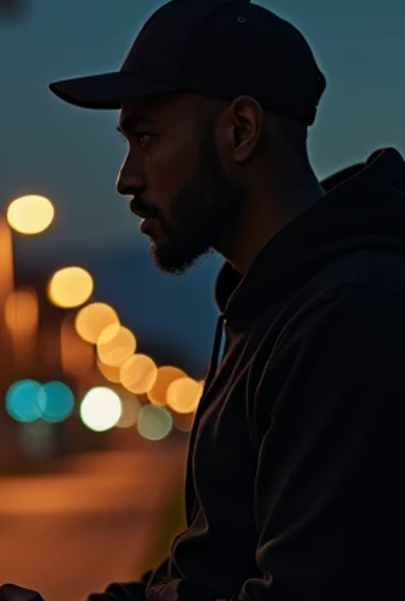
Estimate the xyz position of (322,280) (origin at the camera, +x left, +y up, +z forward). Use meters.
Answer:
(-0.17, 0.03, 2.93)

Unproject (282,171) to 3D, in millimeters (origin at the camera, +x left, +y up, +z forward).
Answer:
(-128, 205, 3257)

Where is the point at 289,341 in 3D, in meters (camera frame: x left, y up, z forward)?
(-0.12, -0.06, 2.87)

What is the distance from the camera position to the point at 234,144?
3.21m

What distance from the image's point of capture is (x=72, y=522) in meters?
27.0

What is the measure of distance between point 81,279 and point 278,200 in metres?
53.9

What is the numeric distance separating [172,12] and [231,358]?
56 centimetres

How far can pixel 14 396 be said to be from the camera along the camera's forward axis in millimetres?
63116

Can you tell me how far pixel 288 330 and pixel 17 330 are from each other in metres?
66.8

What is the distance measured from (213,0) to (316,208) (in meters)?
0.38

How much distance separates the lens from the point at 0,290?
201ft

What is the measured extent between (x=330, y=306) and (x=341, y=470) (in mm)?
251

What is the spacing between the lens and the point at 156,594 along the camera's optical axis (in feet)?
11.0

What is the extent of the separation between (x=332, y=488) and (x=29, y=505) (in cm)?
3073

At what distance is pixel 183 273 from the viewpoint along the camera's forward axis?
3.51 meters

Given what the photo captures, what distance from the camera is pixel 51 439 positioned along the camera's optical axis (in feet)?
254

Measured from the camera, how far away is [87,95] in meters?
3.19

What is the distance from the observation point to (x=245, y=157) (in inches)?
126
